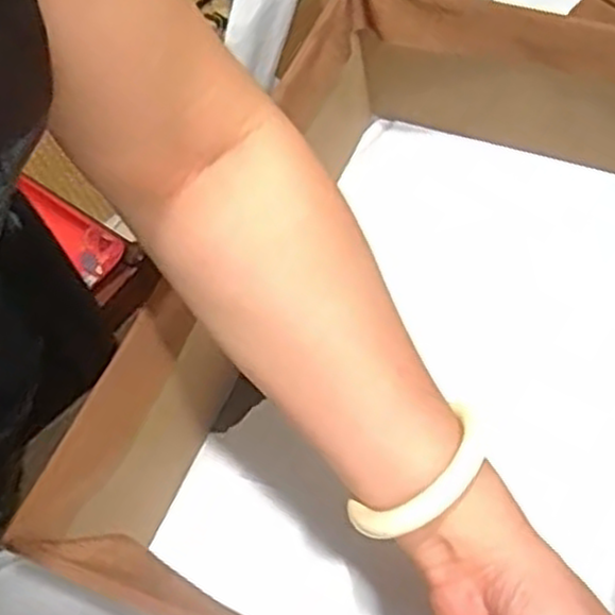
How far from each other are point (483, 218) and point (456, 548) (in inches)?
14.76

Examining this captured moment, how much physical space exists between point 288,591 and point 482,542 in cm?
18.5

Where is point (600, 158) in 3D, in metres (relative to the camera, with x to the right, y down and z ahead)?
(0.239, -0.121, 0.612)

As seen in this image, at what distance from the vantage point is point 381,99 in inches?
26.64

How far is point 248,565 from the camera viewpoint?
51.3cm

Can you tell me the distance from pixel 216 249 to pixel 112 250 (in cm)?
73.2

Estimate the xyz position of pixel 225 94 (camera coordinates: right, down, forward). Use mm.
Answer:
(-32, -87, 328)

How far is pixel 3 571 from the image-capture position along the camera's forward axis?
0.537m

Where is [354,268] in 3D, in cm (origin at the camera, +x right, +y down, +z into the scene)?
(2.3, -1.8, 35.9)

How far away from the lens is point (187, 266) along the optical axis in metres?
0.358

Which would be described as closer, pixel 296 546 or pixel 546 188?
pixel 296 546

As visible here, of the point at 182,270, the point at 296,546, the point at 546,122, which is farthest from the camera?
the point at 546,122

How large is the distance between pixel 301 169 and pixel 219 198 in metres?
0.040

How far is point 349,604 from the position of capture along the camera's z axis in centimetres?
48.7

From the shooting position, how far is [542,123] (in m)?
0.616

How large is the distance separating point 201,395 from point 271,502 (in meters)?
0.087

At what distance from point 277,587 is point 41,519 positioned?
157 millimetres

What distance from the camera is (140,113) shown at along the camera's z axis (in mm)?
294

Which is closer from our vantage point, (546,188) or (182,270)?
(182,270)

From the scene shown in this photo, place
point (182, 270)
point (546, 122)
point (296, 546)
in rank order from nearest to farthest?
point (182, 270), point (296, 546), point (546, 122)

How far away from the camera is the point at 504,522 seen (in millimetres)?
359

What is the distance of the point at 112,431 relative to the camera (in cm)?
45.3

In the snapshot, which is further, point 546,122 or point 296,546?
point 546,122
